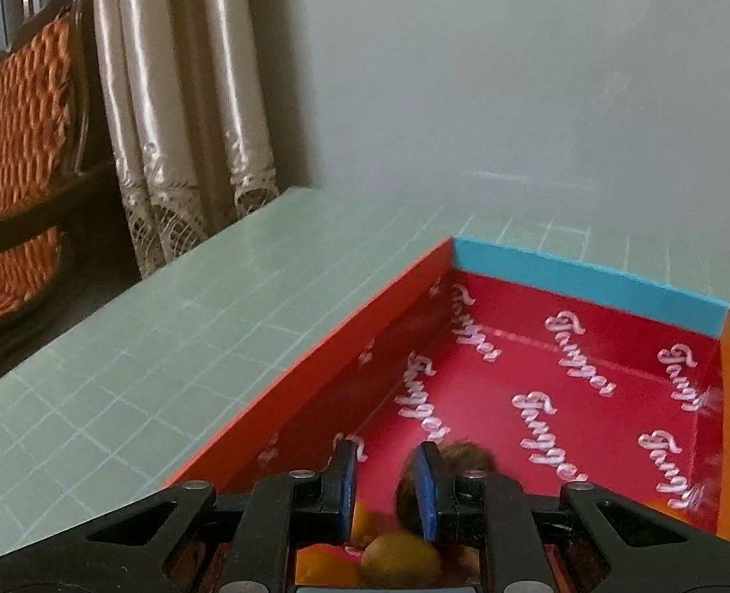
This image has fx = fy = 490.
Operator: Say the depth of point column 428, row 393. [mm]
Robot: 244 mm.
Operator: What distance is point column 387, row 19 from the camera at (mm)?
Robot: 487 mm.
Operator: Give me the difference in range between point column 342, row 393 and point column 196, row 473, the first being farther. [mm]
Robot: 65 mm.
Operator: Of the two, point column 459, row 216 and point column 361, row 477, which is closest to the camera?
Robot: Point column 361, row 477.
